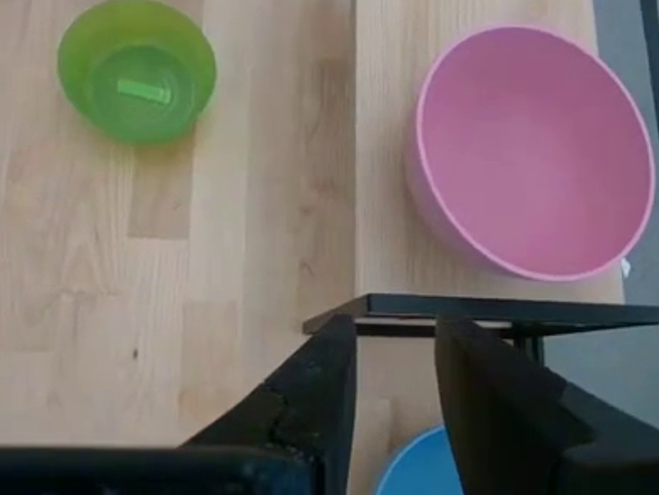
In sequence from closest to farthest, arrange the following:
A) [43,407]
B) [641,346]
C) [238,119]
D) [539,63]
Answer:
[539,63], [43,407], [238,119], [641,346]

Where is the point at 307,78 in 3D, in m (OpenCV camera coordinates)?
(-0.021, -0.158, 0.514)

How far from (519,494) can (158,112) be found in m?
0.46

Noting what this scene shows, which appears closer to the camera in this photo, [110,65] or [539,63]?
[539,63]

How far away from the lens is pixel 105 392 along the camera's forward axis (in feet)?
1.37

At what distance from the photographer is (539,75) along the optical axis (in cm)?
32.9

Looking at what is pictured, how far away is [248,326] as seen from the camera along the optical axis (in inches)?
17.91

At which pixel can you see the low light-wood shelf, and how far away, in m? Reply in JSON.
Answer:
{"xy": [409, 9], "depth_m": 0.382}

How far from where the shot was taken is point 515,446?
0.07 metres

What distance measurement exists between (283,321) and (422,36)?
0.809 feet

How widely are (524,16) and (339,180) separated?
0.20 m

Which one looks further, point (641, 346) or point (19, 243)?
point (641, 346)

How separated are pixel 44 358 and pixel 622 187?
0.41 meters

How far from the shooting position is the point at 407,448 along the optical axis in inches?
16.51

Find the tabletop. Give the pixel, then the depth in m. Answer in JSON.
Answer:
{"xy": [0, 305], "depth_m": 0.410}

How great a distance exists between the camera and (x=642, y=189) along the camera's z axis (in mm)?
311

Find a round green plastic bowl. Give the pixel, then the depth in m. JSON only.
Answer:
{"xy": [138, 68], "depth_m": 0.470}

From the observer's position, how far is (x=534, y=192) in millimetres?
355

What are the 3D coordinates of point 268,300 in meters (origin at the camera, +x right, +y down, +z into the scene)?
(-0.051, 0.045, 0.463)

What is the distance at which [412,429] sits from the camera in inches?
18.60

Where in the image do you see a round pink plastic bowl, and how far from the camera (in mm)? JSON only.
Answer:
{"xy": [532, 150], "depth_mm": 358}
